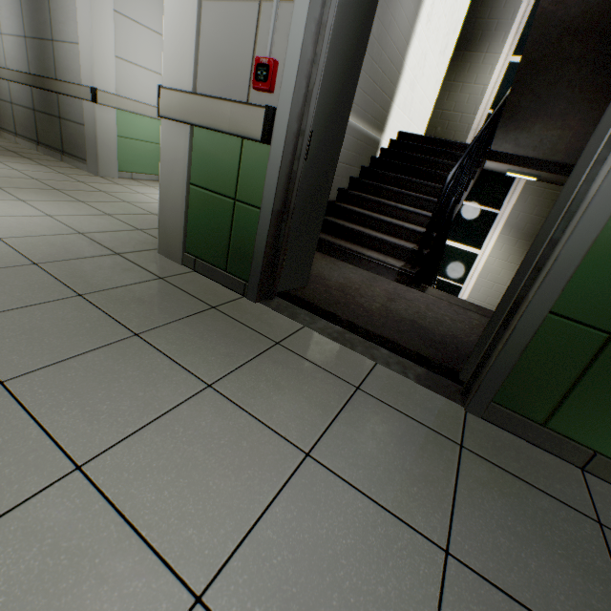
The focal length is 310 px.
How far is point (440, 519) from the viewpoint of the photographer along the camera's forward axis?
100cm

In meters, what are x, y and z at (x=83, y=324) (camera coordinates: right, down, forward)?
(-1.07, 0.09, 1.47)

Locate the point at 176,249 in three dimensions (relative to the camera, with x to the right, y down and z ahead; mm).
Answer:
(-997, -431, 2355)

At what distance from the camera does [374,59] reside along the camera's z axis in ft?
12.1

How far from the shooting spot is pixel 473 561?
91cm

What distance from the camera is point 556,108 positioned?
3.67m

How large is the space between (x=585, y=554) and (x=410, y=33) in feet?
18.5

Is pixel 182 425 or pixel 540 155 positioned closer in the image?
pixel 182 425

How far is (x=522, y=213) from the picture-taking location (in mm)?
6172

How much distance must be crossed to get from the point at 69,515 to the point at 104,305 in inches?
44.7

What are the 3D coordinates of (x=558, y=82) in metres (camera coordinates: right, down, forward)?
(2.82, -2.48, 3.40)

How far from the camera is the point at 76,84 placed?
4.30 meters

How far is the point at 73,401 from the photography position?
3.56 ft

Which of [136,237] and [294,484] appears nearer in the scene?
[294,484]

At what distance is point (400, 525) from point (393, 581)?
160 mm

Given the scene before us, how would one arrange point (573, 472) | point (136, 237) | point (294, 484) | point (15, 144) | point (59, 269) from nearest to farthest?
point (294, 484)
point (573, 472)
point (59, 269)
point (136, 237)
point (15, 144)

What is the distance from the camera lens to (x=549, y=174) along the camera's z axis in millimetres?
4719

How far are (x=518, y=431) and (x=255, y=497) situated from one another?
129 centimetres

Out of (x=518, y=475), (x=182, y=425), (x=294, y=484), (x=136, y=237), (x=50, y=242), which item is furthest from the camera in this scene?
(x=136, y=237)

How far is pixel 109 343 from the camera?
1.40 m

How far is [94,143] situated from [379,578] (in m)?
5.84

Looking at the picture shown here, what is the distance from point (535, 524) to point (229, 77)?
2.53m

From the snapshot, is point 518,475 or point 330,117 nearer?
point 518,475
